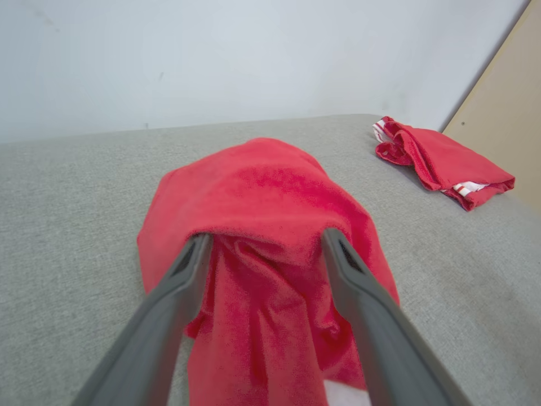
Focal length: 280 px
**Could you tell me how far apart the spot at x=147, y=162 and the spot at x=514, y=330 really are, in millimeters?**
345mm

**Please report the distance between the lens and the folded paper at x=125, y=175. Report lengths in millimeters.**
not in the image

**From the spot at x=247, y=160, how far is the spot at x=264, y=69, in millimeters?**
520mm

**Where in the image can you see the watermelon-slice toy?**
watermelon-slice toy not visible

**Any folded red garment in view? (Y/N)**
Y

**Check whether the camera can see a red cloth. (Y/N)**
Y

